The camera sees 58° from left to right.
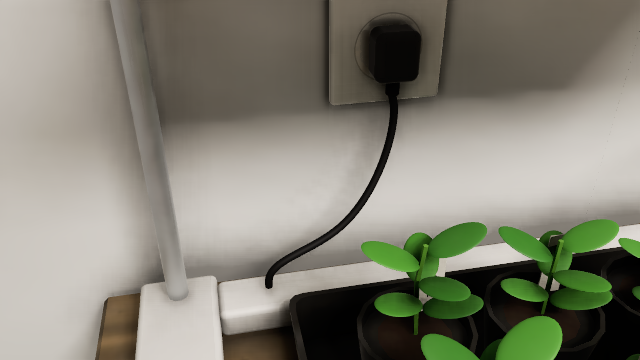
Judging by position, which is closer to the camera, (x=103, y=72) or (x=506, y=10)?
(x=103, y=72)

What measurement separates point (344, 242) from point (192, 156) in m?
0.16

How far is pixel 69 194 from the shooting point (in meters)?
0.43

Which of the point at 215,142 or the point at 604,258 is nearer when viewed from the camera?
the point at 215,142

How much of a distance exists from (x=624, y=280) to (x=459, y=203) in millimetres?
150

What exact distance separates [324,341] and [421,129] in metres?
0.18

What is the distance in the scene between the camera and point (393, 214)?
505mm

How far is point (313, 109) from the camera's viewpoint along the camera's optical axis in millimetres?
436

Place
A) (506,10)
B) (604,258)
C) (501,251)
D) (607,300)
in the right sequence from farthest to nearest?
1. (501,251)
2. (604,258)
3. (506,10)
4. (607,300)

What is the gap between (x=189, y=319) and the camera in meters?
0.43

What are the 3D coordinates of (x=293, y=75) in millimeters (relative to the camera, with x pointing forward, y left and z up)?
(419, 19, 76)

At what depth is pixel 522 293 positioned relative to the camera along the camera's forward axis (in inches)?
13.53

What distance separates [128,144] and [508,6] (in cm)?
29.6

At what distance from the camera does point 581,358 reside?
34.8 centimetres

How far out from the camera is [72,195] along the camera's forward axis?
0.43 meters

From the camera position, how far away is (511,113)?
474 millimetres

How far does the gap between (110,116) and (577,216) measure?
1.396 ft

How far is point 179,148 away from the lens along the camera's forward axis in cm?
43.1

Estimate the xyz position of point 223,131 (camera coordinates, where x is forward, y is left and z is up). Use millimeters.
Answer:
(431, 72, 36)

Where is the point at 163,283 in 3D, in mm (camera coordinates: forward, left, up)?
(462, 125, -83)

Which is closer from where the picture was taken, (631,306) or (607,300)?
(607,300)

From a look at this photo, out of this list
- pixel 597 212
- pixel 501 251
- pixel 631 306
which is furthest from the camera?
pixel 597 212

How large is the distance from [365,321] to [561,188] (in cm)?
26.3
